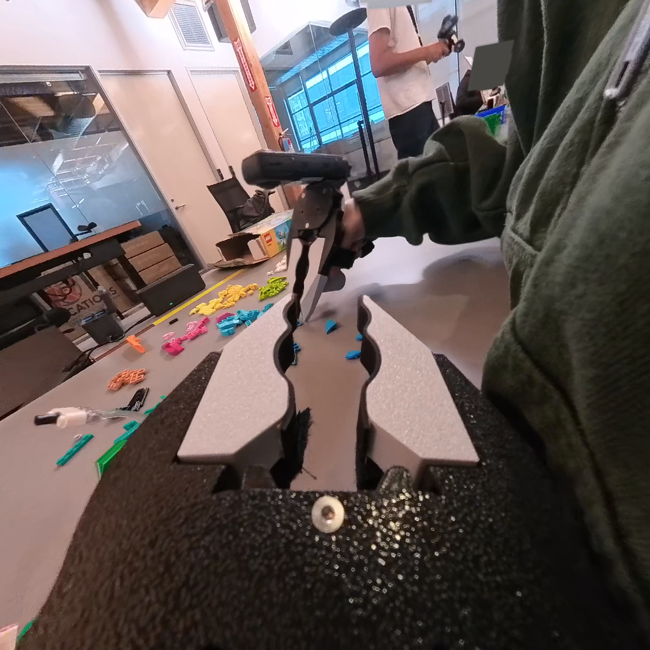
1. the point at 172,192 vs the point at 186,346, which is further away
The point at 172,192 is the farther one.
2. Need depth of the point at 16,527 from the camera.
Depth: 0.210 m.
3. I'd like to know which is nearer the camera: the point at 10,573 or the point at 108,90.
The point at 10,573.
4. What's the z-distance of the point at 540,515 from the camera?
The point at 540,515 sits about 0.053 m away.
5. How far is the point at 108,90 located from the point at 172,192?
Around 1.143 m, point to point.
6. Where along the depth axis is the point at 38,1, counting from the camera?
Maybe 2.653 m.
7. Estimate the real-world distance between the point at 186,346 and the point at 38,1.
Roughly 4.677 m in a straight line.
